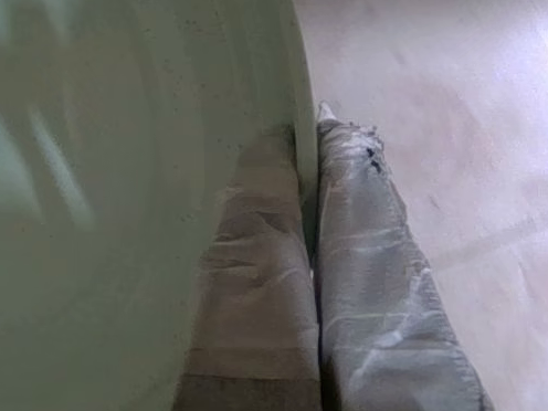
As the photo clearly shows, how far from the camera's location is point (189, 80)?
0.150m

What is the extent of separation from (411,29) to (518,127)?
12.9cm

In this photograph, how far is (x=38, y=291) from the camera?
0.597 ft

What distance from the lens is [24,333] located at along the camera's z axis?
0.606 ft

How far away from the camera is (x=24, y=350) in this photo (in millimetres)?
185

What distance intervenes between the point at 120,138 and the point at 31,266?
4.5cm

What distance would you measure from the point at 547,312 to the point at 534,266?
0.045m

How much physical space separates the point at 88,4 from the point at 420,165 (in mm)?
540

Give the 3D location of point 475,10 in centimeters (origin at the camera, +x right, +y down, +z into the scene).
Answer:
(17.5, -17.0, 62.5)

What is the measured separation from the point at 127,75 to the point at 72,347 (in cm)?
7.2

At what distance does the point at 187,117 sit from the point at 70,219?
0.044 metres

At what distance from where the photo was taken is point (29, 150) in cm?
17.2

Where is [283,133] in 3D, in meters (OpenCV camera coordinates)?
(0.002, -0.014, 0.135)

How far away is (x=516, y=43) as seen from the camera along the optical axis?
0.624m

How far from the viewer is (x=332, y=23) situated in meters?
0.651

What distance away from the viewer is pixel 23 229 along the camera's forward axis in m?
0.179

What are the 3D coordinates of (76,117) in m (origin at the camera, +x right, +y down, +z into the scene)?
(-0.046, -0.021, 0.165)

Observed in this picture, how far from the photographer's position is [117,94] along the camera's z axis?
15.9 centimetres
